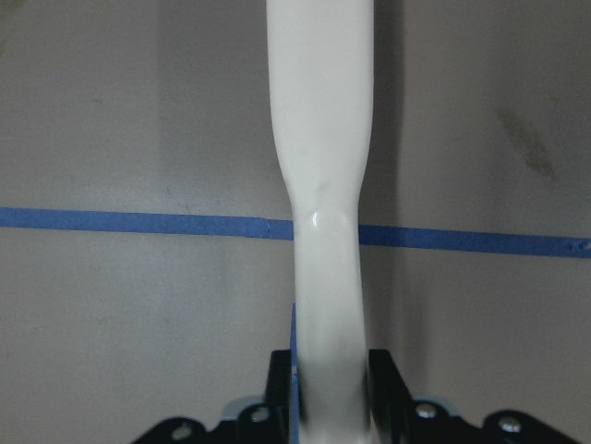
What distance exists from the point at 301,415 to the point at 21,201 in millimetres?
175

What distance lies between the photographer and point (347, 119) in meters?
0.151

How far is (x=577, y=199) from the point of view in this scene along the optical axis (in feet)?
0.681

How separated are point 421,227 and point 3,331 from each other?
22.1cm

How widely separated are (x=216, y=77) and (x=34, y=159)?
9.9cm

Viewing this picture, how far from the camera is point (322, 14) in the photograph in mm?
148

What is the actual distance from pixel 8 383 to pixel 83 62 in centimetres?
17.1

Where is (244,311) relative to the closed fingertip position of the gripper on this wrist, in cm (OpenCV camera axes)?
(-3.9, -1.2, 5.8)

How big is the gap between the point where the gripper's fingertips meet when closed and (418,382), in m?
0.081

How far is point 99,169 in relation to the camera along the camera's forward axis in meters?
0.212

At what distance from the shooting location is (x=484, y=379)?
8.60 inches

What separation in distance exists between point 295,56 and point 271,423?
0.380 feet

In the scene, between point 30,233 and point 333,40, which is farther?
point 30,233

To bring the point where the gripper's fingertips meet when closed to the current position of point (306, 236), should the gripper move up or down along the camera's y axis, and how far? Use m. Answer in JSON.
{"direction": "up", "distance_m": 0.053}

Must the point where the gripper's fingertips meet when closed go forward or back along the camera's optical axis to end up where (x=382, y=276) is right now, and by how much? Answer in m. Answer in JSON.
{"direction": "forward", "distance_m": 0.054}

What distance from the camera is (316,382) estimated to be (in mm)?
139

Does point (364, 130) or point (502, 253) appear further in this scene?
point (502, 253)

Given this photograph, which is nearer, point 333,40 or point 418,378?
point 333,40

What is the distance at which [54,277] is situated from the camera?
218 millimetres

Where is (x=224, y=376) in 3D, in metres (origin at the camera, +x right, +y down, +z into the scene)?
(-0.037, 0.079, 0.222)

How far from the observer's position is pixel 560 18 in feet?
0.652

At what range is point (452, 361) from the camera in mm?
218

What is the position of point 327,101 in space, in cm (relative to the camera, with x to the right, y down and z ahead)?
(1.0, -4.2, 15.0)

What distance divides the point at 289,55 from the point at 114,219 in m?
0.123

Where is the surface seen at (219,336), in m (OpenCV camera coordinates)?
(-0.040, 0.058, 0.219)
